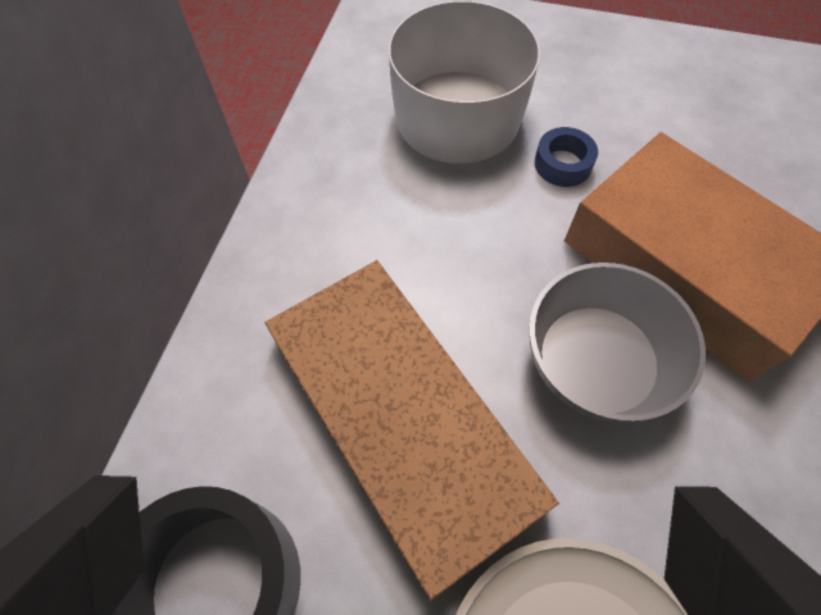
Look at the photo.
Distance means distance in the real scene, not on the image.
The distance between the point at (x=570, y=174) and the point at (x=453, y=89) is 14.9 cm.
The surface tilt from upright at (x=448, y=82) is 90°.
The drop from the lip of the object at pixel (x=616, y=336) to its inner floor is 3.9 cm.
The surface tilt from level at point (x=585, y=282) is 74°.
